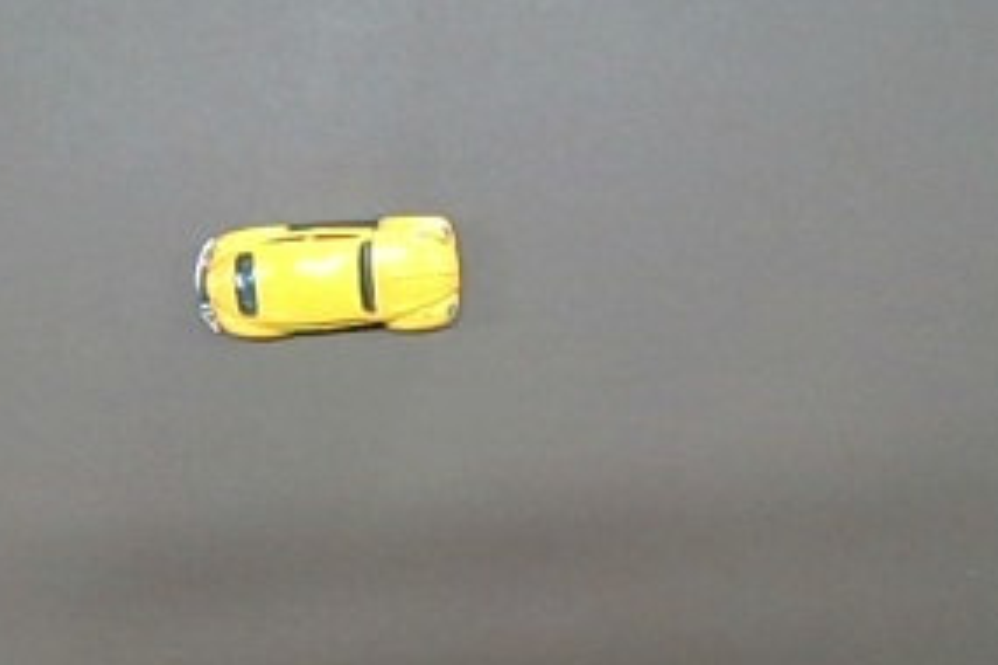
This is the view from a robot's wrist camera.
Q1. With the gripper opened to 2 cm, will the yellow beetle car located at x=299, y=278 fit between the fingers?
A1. No.

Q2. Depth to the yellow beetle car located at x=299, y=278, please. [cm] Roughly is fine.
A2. 55 cm.

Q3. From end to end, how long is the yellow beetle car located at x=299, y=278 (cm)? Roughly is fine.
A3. 11 cm.

